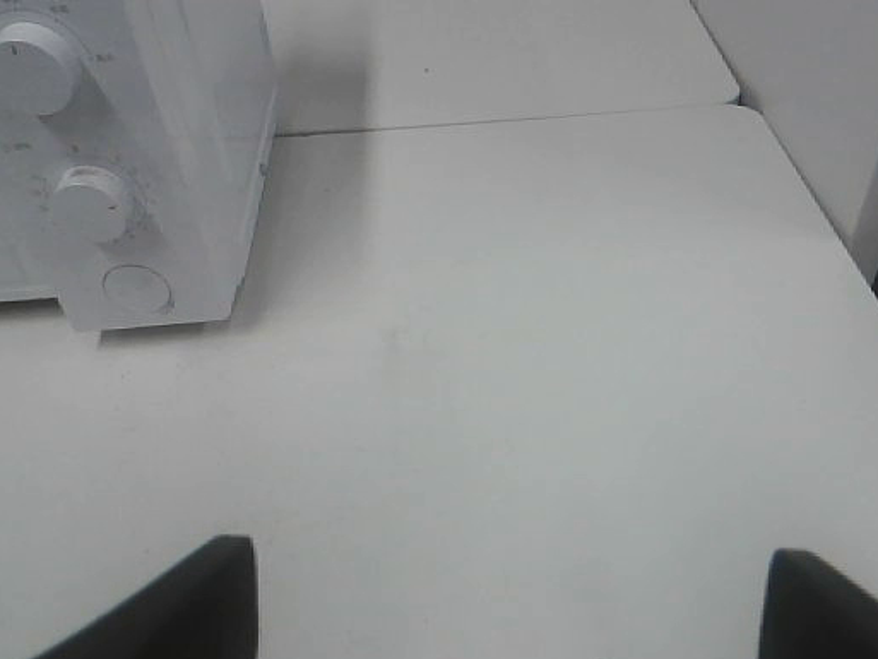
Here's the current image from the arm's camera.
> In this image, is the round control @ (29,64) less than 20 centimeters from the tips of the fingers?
no
